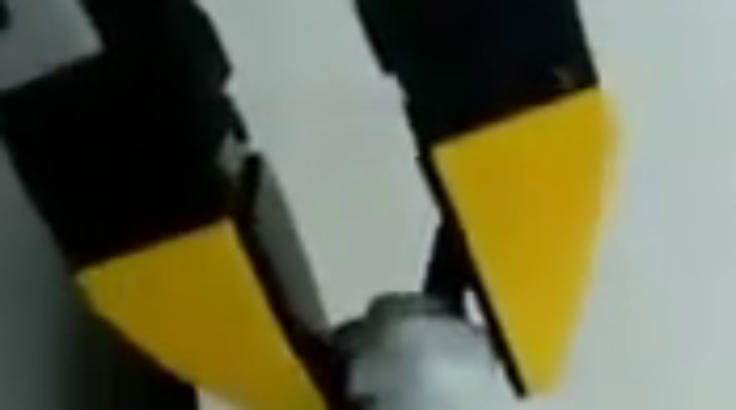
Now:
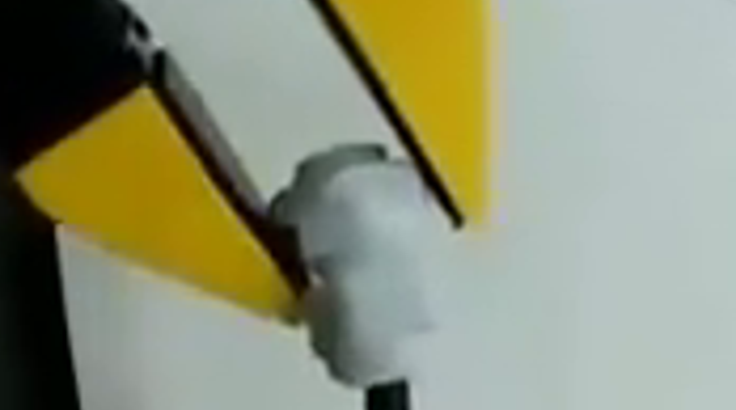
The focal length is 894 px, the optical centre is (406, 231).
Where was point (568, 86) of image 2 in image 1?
[703, 121]
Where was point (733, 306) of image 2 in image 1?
out of view
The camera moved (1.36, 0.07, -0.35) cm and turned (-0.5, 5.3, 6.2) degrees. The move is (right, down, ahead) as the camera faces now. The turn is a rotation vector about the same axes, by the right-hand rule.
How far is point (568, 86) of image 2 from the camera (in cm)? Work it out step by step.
Same point in image 1: (703, 121)
Lens distortion: too large to triangulate
Depth by eye ≈ 30.6 cm
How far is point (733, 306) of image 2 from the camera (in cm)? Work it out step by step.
Same point in image 1: out of view, so can't triangulate
Depth by eye ≈ 26.4 cm
